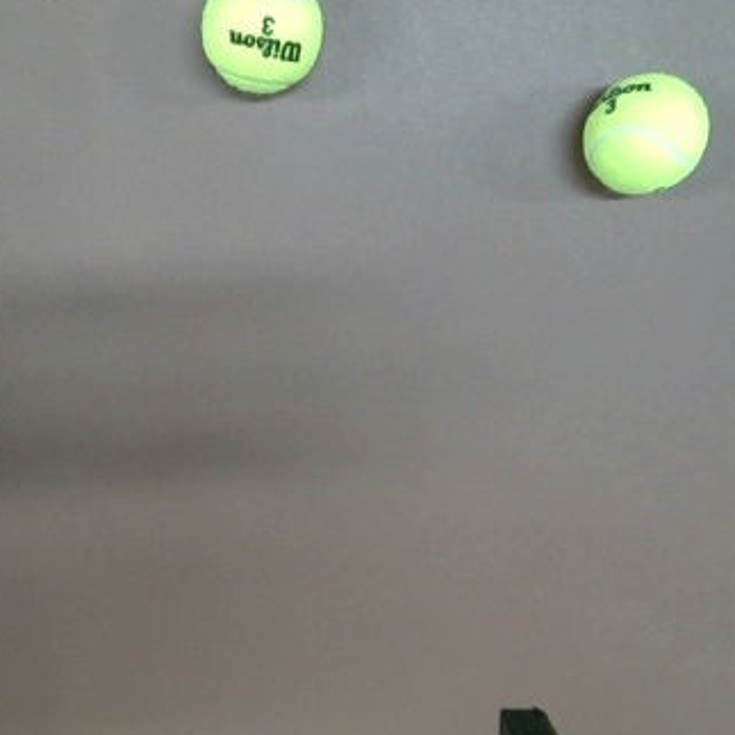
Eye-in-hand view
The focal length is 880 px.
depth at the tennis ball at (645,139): 48.6 cm
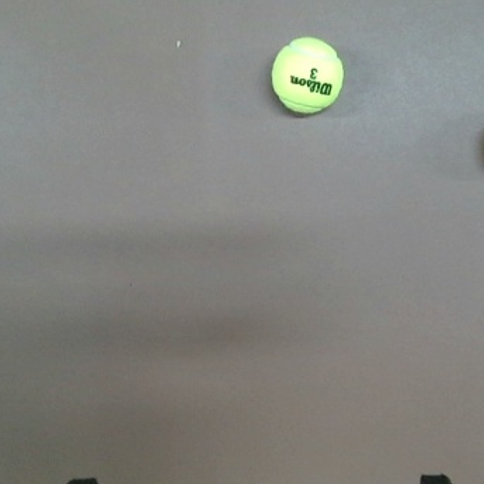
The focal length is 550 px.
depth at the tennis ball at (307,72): 49.7 cm
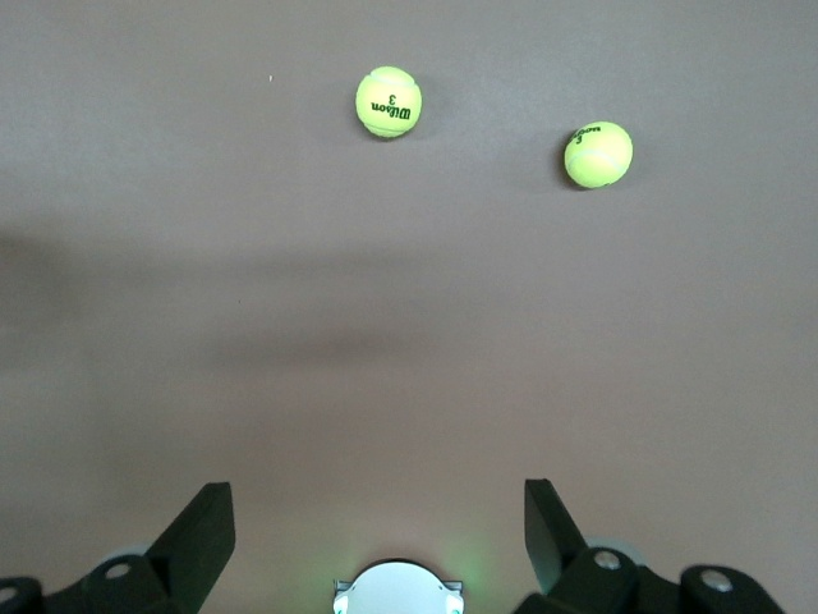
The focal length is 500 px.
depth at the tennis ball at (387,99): 49.0 cm
